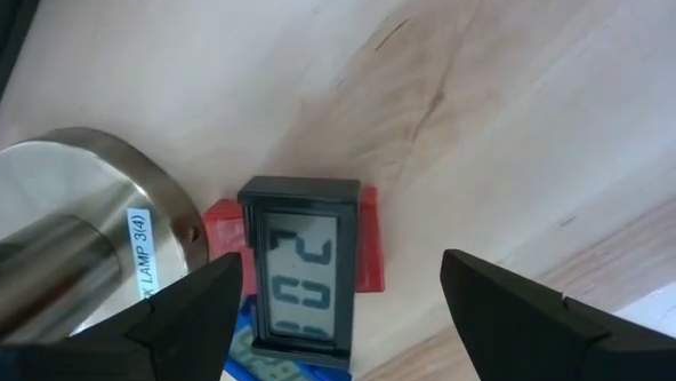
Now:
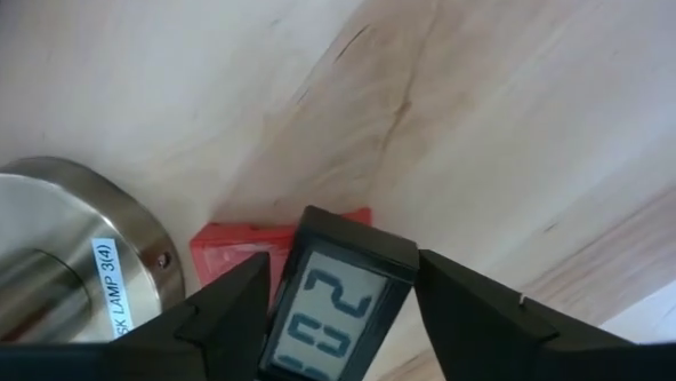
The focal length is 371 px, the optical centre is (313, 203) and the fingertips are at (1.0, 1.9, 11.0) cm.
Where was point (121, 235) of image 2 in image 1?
[155, 206]
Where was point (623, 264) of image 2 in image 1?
[634, 260]
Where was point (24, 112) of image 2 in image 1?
[64, 84]
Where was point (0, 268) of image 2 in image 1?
[35, 234]
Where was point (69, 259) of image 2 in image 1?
[101, 226]
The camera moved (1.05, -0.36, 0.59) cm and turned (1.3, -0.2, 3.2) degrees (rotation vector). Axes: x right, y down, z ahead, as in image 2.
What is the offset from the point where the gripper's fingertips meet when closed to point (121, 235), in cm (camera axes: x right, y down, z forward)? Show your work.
Match in image 1: (155, 206)
Lens distortion: small
Without the rotation = (155, 206) rotated by (-1.3, 0.2, -3.2) degrees = (157, 223)
Disparity in x = 157 − 121 = 36 px
Pixels from centre = 157 − 313 = -156 px
Depth = (focal length × move right − pixels from centre × move ahead) / disparity = (371 × 1.05 − (-156) × 0.59) / 36 = (389.55 − (-92.04)) / 36 = 481.59 / 36 = 13.4 cm
Right of the camera = (x − centre x) × depth / focal length = (121 − 313) × 13.4 / 371 = -6.9 cm
Down from the camera = (y − centre y) × depth / focal length = (235 − 203) × 13.4 / 371 = 1.2 cm
Offset = (right, down, depth) − fingertips = (-6.9, 1.2, 13.4) − (1.0, 1.9, 11.0) = (-7.9, -0.7, 2.4) cm
Between the fingers? no
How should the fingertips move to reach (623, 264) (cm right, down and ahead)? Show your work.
Match in image 1: (634, 260)
Lens distortion: small
Without the rotation = (634, 260) rotated by (-1.3, 0.2, -3.2) degrees = (640, 251)
Disparity in x = 640 − 623 = 17 px
Pixels from centre = 640 − 313 = 327 px
Depth = (focal length × move right − pixels from centre × move ahead) / disparity = (371 × 1.05 − 327 × 0.59) / 17 = (389.55 − 192.93) / 17 = 196.62 / 17 = 11.6 cm
Right of the camera ≈ 9.9 cm
Down from the camera ≈ 1.9 cm
Offset = (right, down, depth) − fingertips = (9.9, 1.9, 11.6) − (1.0, 1.9, 11.0) = (8.9, 0.0, 0.6) cm
Between the fingers? no
